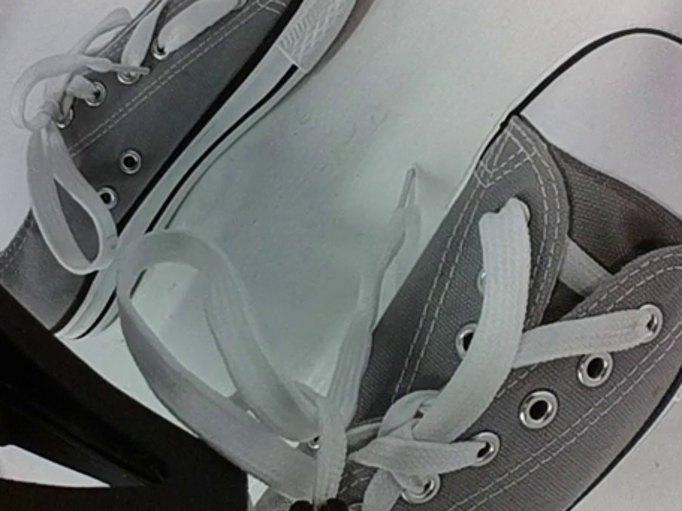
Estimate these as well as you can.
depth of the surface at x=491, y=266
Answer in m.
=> Maybe 0.104 m.
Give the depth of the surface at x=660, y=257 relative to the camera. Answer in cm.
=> I'd say 10.6 cm.
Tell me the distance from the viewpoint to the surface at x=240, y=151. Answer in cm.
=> 21.4 cm from the camera.
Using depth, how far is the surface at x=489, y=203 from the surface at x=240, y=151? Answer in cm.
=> I get 12.3 cm.
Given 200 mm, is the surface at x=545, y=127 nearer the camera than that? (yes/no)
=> Yes.
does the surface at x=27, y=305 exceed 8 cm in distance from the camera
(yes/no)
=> Yes.
